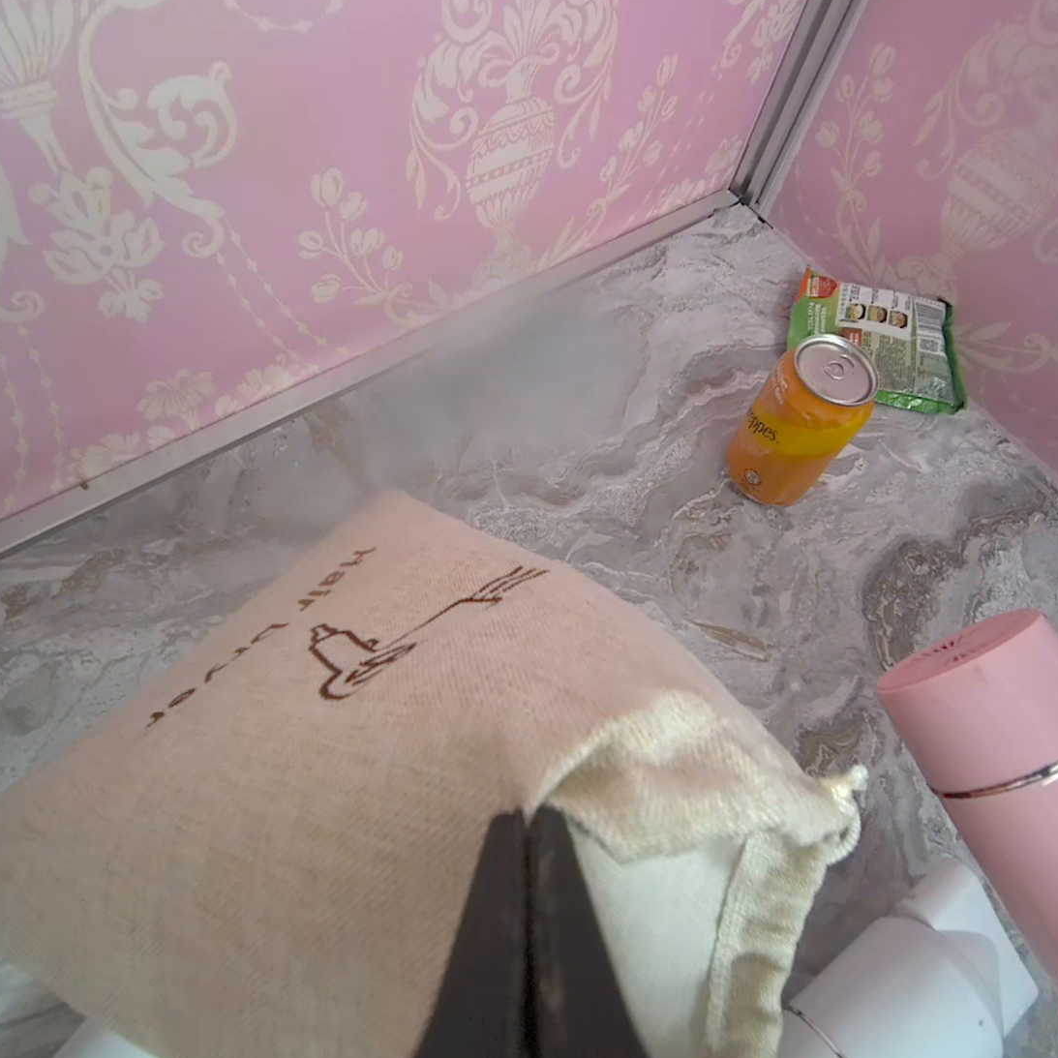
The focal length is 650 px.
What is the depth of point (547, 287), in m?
0.58
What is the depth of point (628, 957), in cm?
10.1
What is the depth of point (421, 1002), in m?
0.09
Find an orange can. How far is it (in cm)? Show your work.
Pixel: (810, 408)
Opposite edges: (741, 489), (857, 348)
Apparent size = sqrt((857 - 741)^2 + (489 - 348)^2) = 183 px
Real size ≈ 11.7 cm
Depth = focal length * real size / apparent size = 650 * 11.7 / 183 = 41.6 cm
